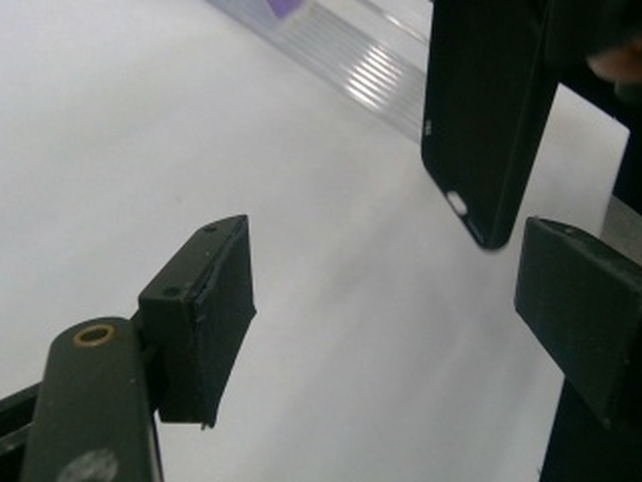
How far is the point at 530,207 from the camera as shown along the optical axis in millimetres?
342

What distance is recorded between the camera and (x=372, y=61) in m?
0.387

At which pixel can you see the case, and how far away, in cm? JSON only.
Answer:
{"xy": [488, 121], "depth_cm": 18.2}

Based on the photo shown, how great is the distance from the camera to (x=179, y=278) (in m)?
0.078

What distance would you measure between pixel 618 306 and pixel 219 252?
7.4 centimetres

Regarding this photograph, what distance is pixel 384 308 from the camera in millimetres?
255

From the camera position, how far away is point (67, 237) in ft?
0.745

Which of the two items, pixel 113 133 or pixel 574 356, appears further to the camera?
pixel 113 133

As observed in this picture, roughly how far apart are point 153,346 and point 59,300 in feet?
0.547

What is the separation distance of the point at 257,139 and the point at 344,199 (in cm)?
7.2

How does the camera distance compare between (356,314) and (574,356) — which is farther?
(356,314)

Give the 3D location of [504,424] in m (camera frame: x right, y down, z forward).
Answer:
(0.102, 0.102, 0.235)

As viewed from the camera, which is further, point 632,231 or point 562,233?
point 632,231

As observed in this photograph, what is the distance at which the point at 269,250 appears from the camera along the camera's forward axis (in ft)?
0.838

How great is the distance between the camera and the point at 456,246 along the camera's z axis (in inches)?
11.68

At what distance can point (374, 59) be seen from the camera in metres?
0.389

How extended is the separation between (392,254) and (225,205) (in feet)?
0.353

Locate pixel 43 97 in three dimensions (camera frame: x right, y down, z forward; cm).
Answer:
(-16.9, -8.7, 27.1)
